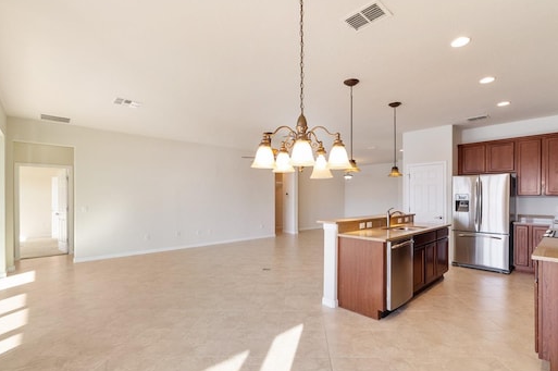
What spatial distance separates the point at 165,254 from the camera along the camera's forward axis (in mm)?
6976

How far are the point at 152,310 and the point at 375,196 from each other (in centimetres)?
966

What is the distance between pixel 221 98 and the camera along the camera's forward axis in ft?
14.5

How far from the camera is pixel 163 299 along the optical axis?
3.87 m

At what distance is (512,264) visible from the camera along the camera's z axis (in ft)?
15.5

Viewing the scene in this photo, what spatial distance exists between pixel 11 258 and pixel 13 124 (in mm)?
2543

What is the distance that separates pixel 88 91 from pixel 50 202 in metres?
7.46

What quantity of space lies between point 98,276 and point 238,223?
4.12 meters

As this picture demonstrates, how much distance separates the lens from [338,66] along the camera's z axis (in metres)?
3.20

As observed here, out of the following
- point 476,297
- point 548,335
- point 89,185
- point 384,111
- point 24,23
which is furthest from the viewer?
point 89,185

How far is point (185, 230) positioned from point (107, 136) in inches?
112

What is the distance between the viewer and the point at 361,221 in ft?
12.6

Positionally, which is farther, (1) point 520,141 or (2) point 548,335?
(1) point 520,141

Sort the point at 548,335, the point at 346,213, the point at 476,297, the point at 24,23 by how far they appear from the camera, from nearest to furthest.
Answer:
the point at 548,335
the point at 24,23
the point at 476,297
the point at 346,213

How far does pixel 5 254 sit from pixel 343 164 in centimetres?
636

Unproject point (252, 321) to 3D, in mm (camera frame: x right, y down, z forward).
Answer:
(-280, 1541, 3123)

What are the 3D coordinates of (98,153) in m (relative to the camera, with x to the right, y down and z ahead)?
(-3.92, -0.67, 6.59)

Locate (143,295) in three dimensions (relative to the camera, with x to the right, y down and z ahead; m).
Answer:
(-1.90, 1.57, 4.07)

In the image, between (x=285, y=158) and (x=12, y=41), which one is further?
(x=12, y=41)

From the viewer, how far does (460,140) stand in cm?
578

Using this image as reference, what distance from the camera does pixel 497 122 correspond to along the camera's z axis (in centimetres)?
526

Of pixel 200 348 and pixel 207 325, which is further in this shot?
pixel 207 325

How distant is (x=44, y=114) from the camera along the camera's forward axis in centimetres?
563
